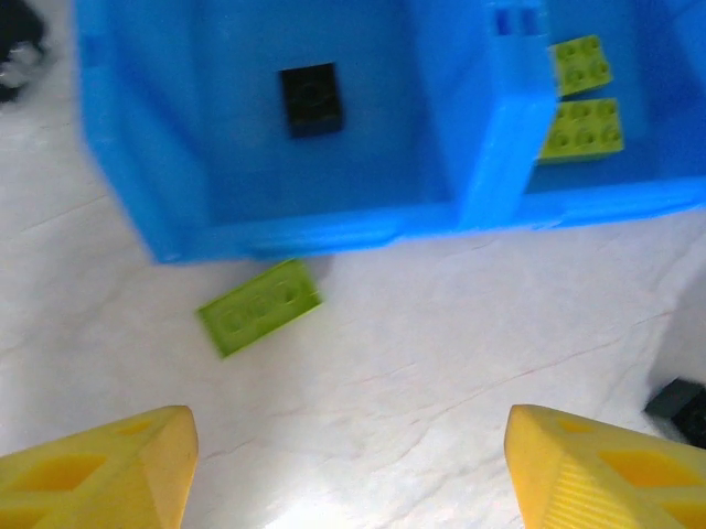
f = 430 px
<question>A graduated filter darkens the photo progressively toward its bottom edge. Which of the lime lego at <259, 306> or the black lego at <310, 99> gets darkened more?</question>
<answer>the lime lego</answer>
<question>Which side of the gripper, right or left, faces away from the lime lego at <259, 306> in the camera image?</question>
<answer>right</answer>
